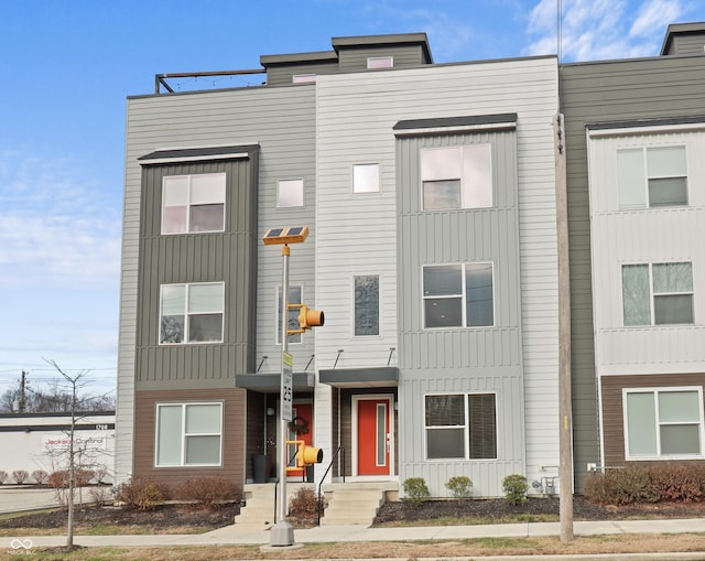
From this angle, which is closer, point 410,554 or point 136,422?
point 410,554

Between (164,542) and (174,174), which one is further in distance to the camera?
(174,174)

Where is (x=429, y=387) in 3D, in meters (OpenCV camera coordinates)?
(1.87, 2.60, 23.19)

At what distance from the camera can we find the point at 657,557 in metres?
14.1

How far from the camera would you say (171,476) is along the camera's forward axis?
2470 cm

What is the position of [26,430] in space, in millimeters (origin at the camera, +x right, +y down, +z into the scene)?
(-15284, 7034, 44688)

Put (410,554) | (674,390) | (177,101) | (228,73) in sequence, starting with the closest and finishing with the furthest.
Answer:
(410,554) < (674,390) < (177,101) < (228,73)

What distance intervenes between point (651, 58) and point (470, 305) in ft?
26.0

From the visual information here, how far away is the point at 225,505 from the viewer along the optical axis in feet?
77.6

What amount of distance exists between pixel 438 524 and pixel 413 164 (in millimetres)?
9167

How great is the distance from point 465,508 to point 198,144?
1260 centimetres

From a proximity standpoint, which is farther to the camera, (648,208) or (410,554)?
(648,208)

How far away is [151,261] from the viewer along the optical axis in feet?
84.8

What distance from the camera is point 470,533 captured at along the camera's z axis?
1761 centimetres

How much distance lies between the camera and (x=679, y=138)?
23.1 m

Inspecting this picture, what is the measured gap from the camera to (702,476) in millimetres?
20562

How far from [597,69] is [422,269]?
23.0ft

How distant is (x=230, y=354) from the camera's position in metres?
24.9

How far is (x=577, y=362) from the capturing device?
23453 mm

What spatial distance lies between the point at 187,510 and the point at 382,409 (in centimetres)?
558

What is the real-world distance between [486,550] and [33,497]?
23780mm

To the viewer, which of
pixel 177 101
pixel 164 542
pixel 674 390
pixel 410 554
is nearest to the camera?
pixel 410 554

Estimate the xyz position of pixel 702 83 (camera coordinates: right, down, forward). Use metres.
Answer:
(8.88, -5.01, 24.17)
